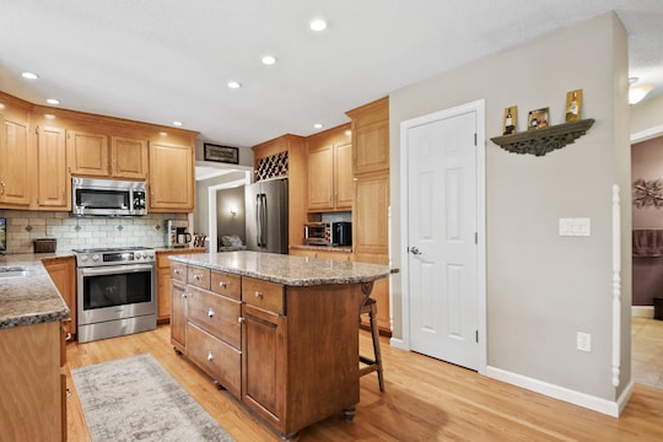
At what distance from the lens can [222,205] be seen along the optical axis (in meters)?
8.37

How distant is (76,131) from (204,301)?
2.76 meters

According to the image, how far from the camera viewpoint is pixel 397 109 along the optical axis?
3511 millimetres

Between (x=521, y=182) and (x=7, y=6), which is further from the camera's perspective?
(x=521, y=182)

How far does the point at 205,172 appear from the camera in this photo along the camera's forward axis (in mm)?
7999

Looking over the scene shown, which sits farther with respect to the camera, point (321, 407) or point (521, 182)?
point (521, 182)

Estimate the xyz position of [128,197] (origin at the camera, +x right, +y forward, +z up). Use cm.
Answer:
(-245, 419, 29)

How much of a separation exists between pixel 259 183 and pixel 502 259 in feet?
11.4

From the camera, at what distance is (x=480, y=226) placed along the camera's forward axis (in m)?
2.92

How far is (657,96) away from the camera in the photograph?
3870mm

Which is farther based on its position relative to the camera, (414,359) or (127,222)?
(127,222)

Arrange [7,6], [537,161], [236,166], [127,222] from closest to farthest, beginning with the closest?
1. [7,6]
2. [537,161]
3. [127,222]
4. [236,166]

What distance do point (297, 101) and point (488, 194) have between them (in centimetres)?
207

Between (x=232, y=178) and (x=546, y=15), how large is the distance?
642cm

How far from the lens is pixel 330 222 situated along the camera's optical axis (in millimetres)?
4974

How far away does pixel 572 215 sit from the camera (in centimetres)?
248

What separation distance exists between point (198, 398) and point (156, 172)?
2.97 metres

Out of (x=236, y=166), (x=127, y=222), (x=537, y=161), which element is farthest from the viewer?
(x=236, y=166)

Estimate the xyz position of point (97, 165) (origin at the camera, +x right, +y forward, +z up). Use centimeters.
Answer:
(-270, 399, 65)

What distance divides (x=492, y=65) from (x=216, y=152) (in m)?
3.90

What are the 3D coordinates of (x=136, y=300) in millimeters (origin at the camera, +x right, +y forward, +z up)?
(-2185, 3932, -885)

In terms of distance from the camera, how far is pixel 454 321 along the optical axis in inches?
121

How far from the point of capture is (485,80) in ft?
9.43
